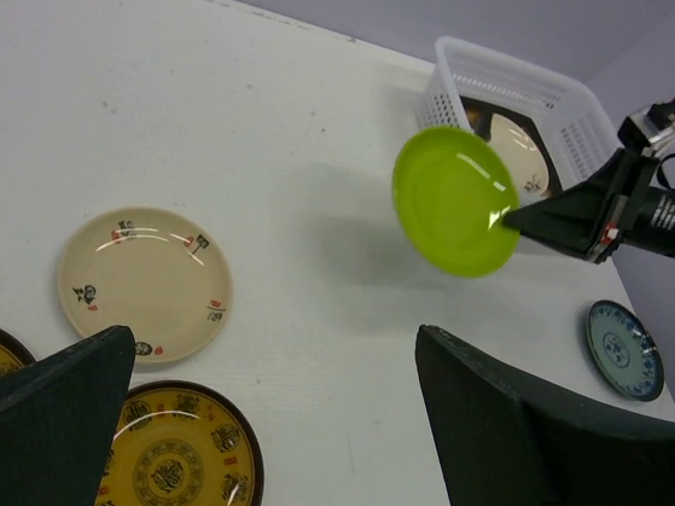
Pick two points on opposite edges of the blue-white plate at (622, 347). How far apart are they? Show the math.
Actual size ≈ 14.9 cm
Opposite edges: (599, 301), (648, 400)
Apparent size = √((648 - 599)² + (400 - 301)²) = 110 px
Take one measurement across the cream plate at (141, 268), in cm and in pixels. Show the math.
Actual size ≈ 15.0 cm
Opposite edges: (68, 244), (224, 320)
Apparent size = √((224 - 68)² + (320 - 244)²) = 174 px
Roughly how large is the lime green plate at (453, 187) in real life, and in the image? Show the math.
Actual size ≈ 15.1 cm
Opposite edges: (426, 129), (486, 273)
Apparent size = √((486 - 426)² + (273 - 129)²) = 156 px
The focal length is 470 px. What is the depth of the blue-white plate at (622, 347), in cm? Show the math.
Distance from the camera = focal length × actual size / apparent size = 470 × 14.9 / 110 = 63.7 cm
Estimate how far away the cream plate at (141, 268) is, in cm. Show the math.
Distance from the camera = focal length × actual size / apparent size = 470 × 15.0 / 174 = 40.5 cm
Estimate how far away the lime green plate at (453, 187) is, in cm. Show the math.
Distance from the camera = focal length × actual size / apparent size = 470 × 15.1 / 156 = 45.5 cm
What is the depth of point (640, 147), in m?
0.406
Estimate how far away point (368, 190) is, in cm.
59.6
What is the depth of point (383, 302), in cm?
53.1
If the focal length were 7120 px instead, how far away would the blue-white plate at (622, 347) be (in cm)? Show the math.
Distance from the camera = focal length × actual size / apparent size = 7120 × 14.9 / 110 = 964.4 cm
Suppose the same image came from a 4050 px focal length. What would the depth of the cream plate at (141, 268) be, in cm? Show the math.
Distance from the camera = focal length × actual size / apparent size = 4050 × 15.0 / 174 = 349.1 cm
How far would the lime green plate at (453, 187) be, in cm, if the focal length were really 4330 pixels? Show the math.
Distance from the camera = focal length × actual size / apparent size = 4330 × 15.1 / 156 = 419.1 cm
